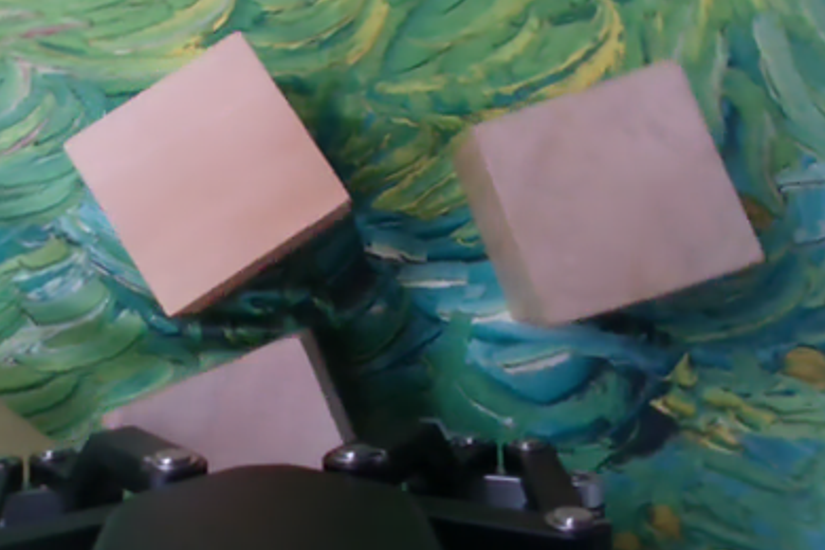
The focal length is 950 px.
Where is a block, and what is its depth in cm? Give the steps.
Location: (610, 218)
Opposite edges: (570, 95), (640, 301)
Size in the image = √((640 - 570)² + (301 - 95)²) = 218 px
Physical size ≈ 5.7 cm
Distance from the camera = focal length × physical size / size in the image = 950 × 5.7 / 218 = 24.8 cm
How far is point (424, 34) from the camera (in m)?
0.32
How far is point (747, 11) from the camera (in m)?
0.32
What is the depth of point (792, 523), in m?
0.30
